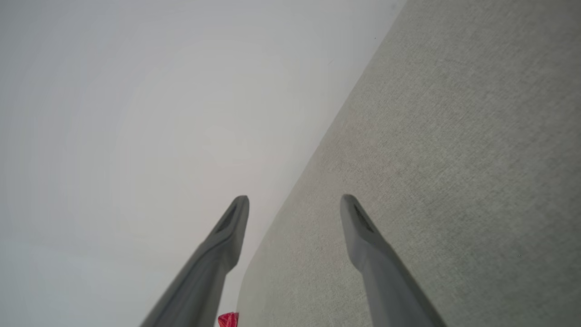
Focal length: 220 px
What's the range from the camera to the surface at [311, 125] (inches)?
Estimated at 24.0 in.
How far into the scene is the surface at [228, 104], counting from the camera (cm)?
57.1 cm or so.
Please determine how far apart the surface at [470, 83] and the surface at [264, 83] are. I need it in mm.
It's about 447 mm.
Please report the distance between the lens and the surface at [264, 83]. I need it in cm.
That's 54.9 cm.
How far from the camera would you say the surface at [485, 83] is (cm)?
It's 16.0 cm away.
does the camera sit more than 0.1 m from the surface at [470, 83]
yes
